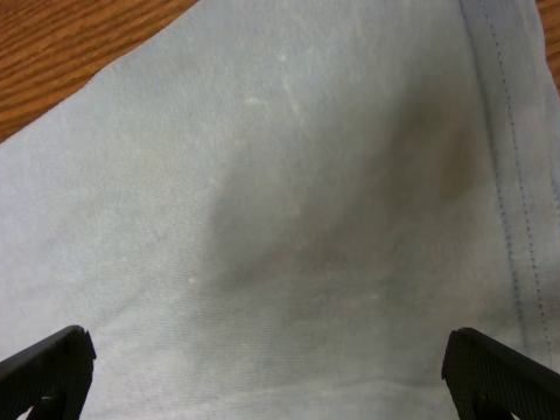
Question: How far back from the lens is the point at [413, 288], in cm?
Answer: 14.3

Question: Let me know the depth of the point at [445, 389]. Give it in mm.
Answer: 149

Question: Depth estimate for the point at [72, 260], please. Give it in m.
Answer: 0.176

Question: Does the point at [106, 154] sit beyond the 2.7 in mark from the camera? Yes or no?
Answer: yes

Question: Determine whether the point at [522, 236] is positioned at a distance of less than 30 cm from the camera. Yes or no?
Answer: yes

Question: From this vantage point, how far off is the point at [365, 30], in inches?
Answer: 5.0

